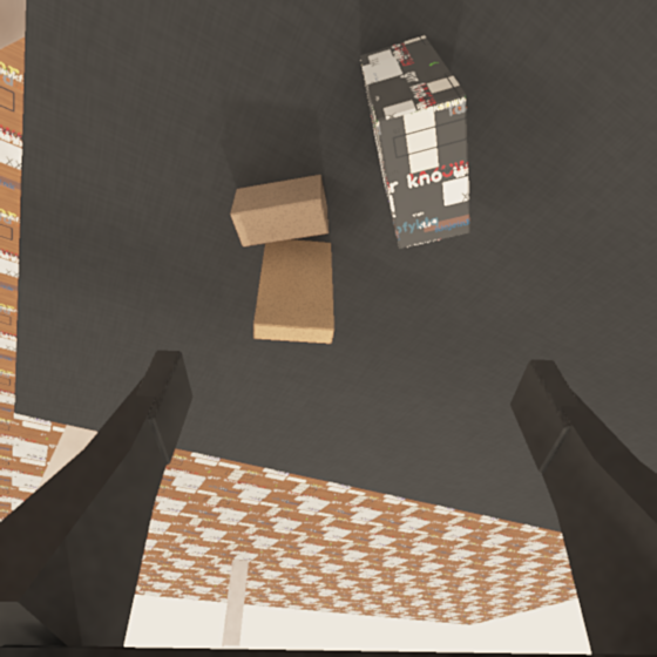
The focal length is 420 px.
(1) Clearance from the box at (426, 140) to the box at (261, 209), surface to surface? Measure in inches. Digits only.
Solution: 1.4
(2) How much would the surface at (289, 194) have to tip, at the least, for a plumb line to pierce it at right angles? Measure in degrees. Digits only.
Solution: 90
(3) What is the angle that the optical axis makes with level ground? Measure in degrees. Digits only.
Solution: 44
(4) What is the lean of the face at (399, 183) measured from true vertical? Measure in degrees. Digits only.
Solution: 90
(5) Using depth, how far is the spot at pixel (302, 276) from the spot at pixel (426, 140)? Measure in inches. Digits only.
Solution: 4.9
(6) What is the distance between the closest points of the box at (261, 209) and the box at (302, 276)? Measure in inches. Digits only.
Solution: 0.6
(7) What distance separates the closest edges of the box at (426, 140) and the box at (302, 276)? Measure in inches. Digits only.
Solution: 2.5
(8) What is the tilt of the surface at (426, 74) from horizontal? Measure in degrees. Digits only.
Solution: 90
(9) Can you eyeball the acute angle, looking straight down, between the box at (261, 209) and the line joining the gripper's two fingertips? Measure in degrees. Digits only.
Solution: 11
